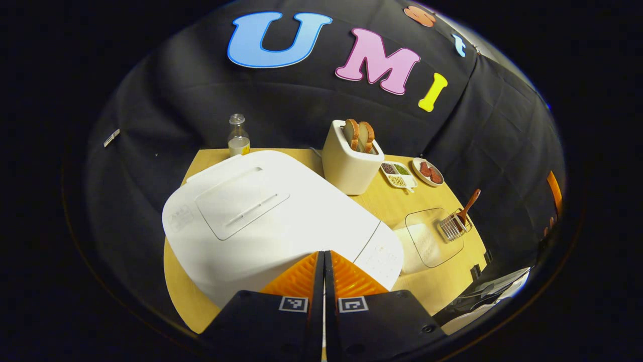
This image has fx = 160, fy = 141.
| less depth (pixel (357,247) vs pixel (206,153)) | pixel (357,247) |
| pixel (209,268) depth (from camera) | 11 cm |
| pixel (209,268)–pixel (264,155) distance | 21 cm |
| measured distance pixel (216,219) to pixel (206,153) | 50 cm |
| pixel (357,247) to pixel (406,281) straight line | 31 cm |
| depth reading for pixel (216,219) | 15 cm |
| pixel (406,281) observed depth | 30 cm |
